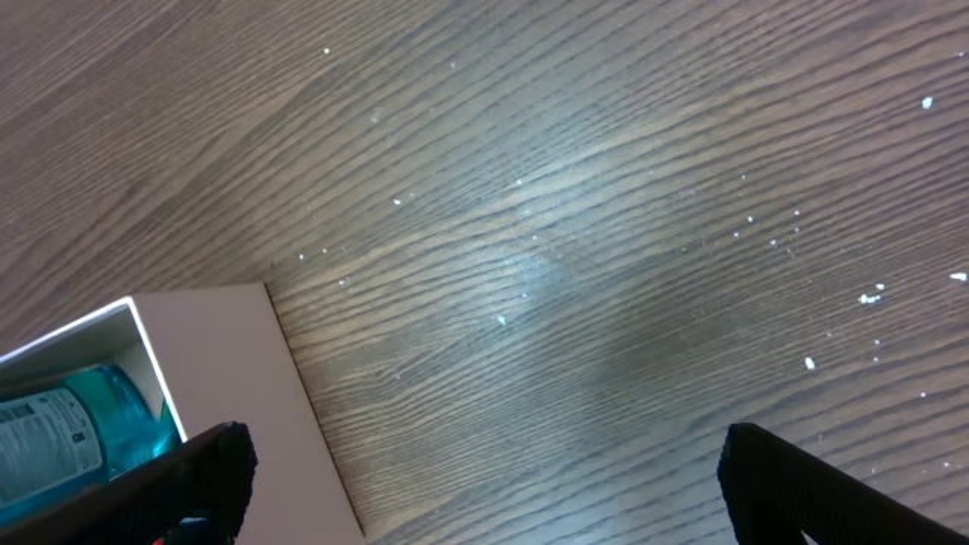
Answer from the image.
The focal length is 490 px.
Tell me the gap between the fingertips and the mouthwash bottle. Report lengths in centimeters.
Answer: 34 centimetres.
